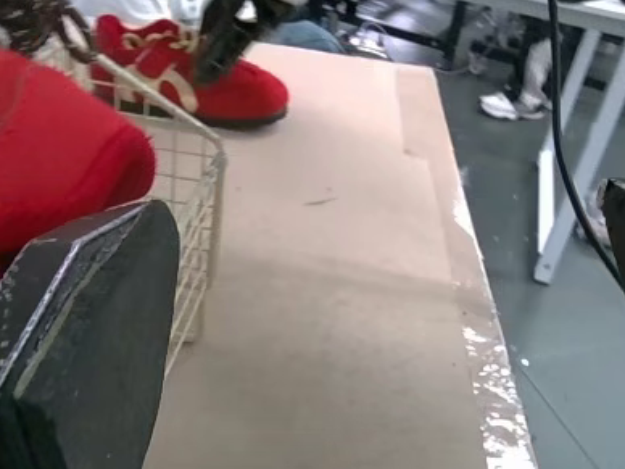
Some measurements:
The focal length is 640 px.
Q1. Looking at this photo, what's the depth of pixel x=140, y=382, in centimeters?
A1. 8.0 centimeters.

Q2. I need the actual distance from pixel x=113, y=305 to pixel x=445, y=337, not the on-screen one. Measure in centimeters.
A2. 29.6 centimeters.

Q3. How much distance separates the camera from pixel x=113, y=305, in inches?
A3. 2.8 inches.

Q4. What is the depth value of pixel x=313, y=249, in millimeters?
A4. 397 millimeters.

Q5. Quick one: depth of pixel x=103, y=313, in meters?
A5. 0.069 meters.

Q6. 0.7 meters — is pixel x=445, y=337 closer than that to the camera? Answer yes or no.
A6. Yes.

